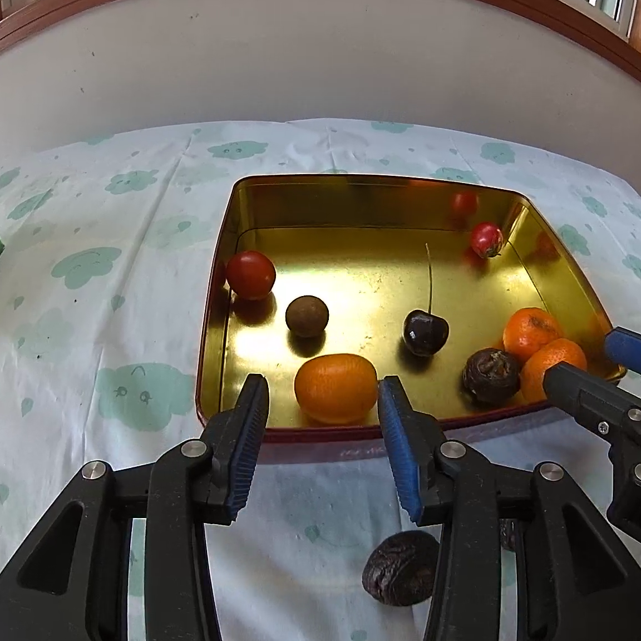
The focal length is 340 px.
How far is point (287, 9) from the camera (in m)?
0.382
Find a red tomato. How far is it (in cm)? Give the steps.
Location: (250, 271)
Edge pixels: (250, 251), (250, 299)
Span in pixels = 299 - 251 = 48 px
Physical span ≈ 2.9 cm
Depth = focal length · physical span / span in pixels = 340 · 2.9 / 48 = 20.5 cm
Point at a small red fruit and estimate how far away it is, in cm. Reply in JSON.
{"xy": [487, 241], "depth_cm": 24.5}
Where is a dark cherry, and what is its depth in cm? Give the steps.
Location: (425, 334)
Edge pixels: (416, 355), (431, 314)
Span in pixels = √((431 - 416)² + (355 - 314)²) = 44 px
Physical span ≈ 2.5 cm
Depth = focal length · physical span / span in pixels = 340 · 2.5 / 44 = 19.3 cm
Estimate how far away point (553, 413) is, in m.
0.173
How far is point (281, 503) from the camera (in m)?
0.141
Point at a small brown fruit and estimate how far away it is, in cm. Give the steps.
Location: (305, 313)
Edge pixels: (285, 316), (328, 316)
Span in pixels = 328 - 285 = 43 px
Physical span ≈ 2.4 cm
Depth = focal length · physical span / span in pixels = 340 · 2.4 / 43 = 19.0 cm
